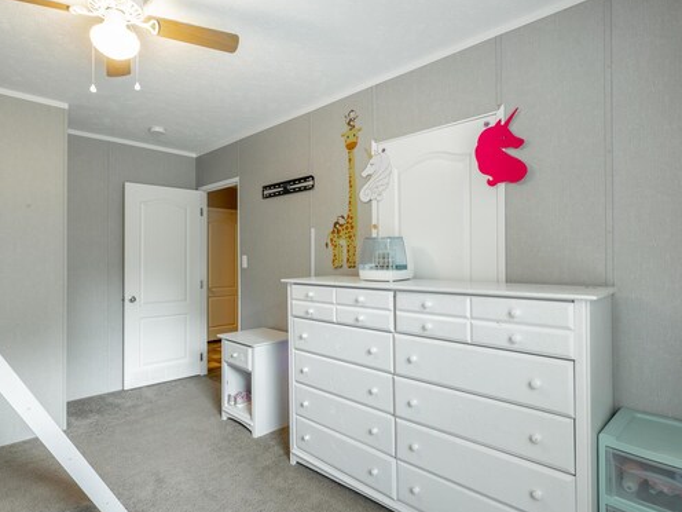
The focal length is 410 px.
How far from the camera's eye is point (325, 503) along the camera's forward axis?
2.26 meters

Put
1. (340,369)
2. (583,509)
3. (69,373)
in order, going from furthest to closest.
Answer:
(69,373) > (340,369) > (583,509)

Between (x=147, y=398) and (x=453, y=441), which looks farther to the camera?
(x=147, y=398)

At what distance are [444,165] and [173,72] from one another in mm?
1842

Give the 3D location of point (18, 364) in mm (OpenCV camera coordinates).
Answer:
(-2389, 798, 2933)

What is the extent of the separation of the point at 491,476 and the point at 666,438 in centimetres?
66

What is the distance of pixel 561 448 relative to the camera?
1618mm

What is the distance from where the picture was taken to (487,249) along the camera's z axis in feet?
7.69

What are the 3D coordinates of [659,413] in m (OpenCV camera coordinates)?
(1.35, 0.67, 1.83)

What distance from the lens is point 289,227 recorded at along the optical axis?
3.56m

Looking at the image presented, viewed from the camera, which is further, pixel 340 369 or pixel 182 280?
pixel 182 280

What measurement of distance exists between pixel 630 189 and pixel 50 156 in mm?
3768

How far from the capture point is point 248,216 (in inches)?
157

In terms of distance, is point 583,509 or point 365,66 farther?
point 365,66

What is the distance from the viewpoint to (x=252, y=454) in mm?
2783

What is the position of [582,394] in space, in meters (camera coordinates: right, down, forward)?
(0.89, 0.51, 1.58)

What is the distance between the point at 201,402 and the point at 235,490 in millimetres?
1534

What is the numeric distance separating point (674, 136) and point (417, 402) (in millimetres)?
1587

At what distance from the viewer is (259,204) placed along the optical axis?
3.87 meters

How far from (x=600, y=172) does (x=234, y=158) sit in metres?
3.20

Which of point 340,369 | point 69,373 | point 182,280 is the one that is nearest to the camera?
point 340,369

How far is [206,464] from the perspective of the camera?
2644mm

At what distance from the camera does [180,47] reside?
2331mm
